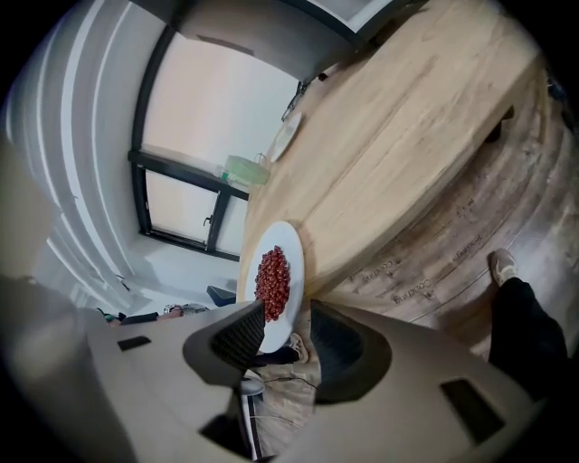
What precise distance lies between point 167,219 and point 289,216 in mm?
1503

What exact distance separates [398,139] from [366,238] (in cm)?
7.3

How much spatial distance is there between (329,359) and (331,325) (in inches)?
1.12

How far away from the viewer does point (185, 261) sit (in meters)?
1.222

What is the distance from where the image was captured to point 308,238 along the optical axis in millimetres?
134

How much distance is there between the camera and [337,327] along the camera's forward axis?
2.65 inches

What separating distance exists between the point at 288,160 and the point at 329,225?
8.41 inches

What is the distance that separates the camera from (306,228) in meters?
0.143

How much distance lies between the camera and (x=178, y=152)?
2.442ft

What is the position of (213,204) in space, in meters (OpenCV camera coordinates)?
(-0.675, -0.263, 1.094)

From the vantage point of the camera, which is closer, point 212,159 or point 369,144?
point 369,144

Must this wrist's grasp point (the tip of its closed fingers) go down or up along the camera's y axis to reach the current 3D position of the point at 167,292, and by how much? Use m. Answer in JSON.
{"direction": "down", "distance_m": 0.687}

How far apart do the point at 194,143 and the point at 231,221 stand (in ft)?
2.335

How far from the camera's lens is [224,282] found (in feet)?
4.670

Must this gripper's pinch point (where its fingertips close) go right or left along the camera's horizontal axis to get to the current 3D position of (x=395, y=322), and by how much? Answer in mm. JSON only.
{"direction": "right", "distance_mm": 62}

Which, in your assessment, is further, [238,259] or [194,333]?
[238,259]

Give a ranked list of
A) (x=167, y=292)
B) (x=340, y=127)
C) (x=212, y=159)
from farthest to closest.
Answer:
1. (x=167, y=292)
2. (x=212, y=159)
3. (x=340, y=127)

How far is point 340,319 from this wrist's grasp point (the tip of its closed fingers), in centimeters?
5.3

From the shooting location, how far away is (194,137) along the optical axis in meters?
0.704

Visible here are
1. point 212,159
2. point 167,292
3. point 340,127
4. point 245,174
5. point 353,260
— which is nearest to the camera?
point 353,260

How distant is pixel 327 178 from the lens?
133mm

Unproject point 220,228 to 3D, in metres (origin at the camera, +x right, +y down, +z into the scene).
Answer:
(-0.683, -0.064, 1.254)

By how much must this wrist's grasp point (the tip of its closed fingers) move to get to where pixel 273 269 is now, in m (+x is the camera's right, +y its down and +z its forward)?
(-0.012, -0.014, 0.046)

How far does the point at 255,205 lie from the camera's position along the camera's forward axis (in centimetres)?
41.0

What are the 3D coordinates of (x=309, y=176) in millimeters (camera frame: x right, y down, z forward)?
(25, -74, 165)

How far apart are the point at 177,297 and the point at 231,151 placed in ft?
5.930

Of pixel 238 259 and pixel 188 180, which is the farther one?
pixel 238 259
